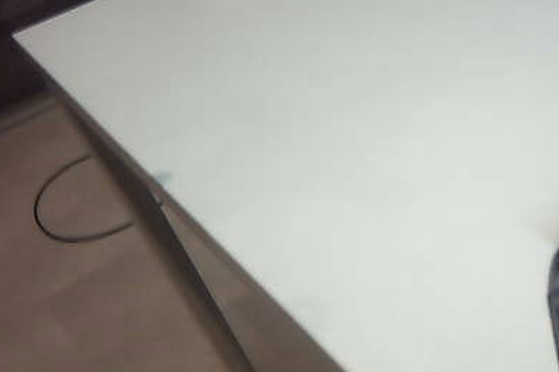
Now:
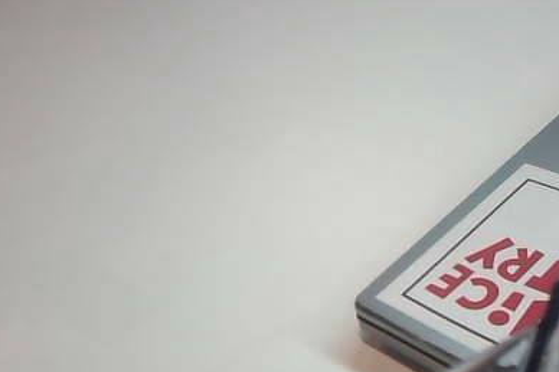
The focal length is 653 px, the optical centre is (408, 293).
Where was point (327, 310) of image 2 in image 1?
[551, 208]
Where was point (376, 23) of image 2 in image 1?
out of view
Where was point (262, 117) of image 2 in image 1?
[498, 53]
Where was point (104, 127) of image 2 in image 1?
[365, 55]
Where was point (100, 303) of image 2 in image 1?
[371, 187]
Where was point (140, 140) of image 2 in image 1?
[395, 67]
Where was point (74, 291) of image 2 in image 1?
[351, 177]
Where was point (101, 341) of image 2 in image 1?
[374, 213]
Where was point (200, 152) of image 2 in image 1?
[445, 79]
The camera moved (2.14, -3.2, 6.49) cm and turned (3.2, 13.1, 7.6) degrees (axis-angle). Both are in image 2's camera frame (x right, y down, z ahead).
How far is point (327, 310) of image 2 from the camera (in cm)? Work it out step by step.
Match in image 1: (551, 208)
Lens distortion: small
Corrected for the turn = (551, 208) rotated by (-3.2, -13.1, -7.6) degrees = (390, 238)
Shift in y = 238 - 310 = -72 px
Pixels from centre = 238 - 293 = -55 px
Depth = (focal length * move down - pixels from centre * move ahead) / shift = (653 * (-3.2) - (-55) * 6.49) / (-72) = (-2089.6 - (-356.95)) / (-72) = -1732.65 / (-72) = 24.1 cm
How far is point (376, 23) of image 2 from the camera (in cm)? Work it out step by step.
Match in image 1: out of view, so can't triangulate
Depth by eye: about 43.6 cm
